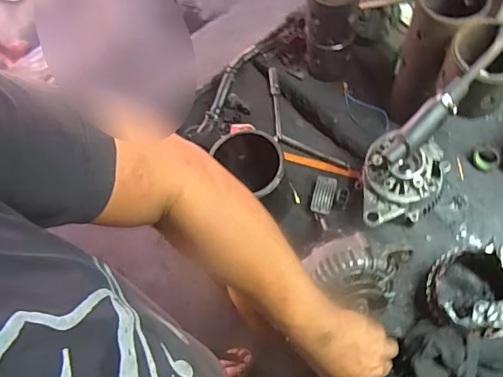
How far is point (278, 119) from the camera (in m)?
0.731
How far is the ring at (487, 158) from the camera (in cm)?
69.8
